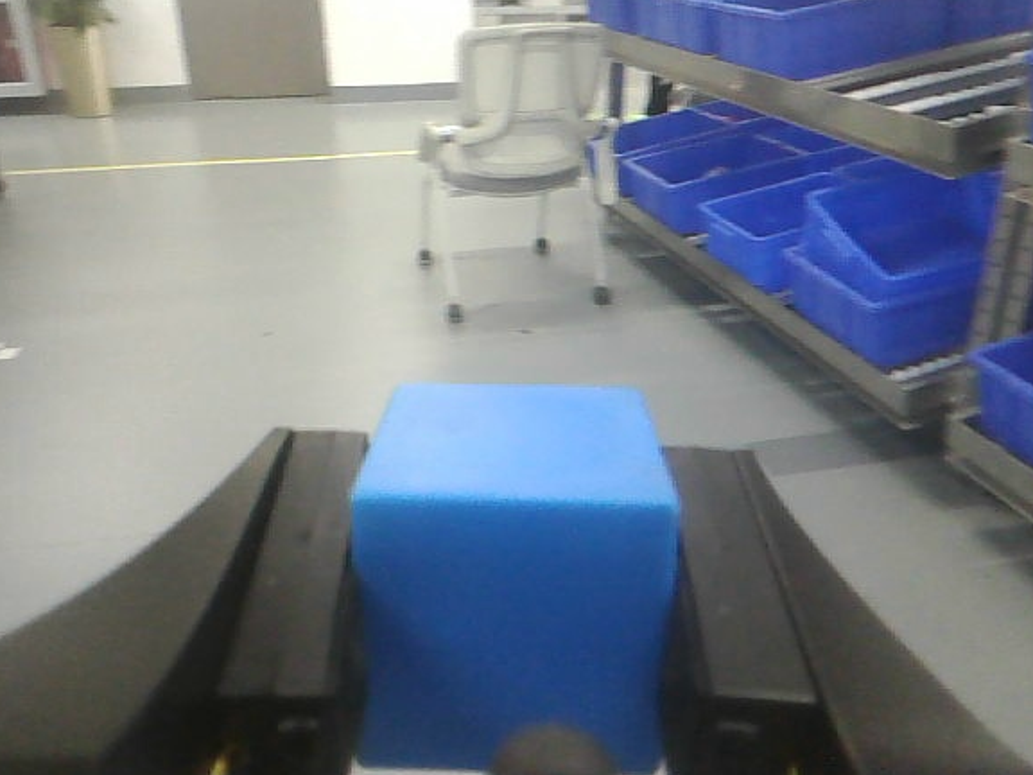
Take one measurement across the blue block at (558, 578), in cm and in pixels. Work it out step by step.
True span ≈ 3.2 cm
Edge pixels: (357, 573), (672, 582)
Span in pixels = √((672 - 357)² + (582 - 573)²) = 315 px
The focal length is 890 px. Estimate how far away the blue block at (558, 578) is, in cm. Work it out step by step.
Depth = focal length · true span / span in pixels = 890 · 3.2 / 315 = 9.0 cm
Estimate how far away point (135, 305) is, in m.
2.727
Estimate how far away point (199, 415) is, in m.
2.141
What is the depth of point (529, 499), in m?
0.090
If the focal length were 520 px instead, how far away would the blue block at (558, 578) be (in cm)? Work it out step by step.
Depth = focal length · true span / span in pixels = 520 · 3.2 / 315 = 5.3 cm
